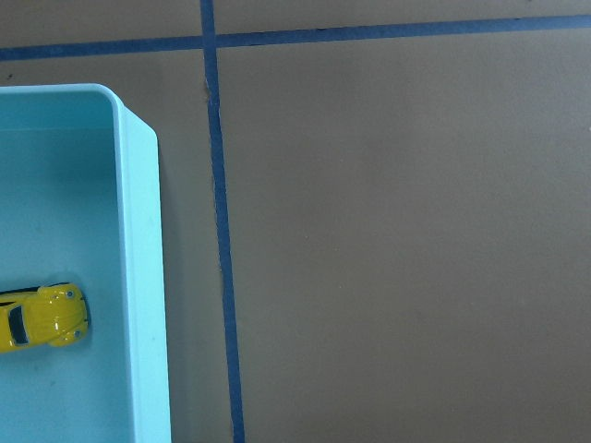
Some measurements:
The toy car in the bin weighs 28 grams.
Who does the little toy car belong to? Can't tell from the photo.
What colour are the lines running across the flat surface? The lines are dark blue.
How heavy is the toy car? The toy car weighs 28 grams.
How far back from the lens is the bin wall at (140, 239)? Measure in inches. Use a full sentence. The camera is separated from the bin wall at (140, 239) by 11.5 inches.
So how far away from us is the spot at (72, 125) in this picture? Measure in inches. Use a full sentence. The distance from the camera to the spot at (72, 125) is 13.4 inches.
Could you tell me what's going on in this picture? A toy car sits inside a plastic bin at the left side of the view. The bin rests on a plain, flat surface crossed by straight lines, and the rest of that surface is empty.
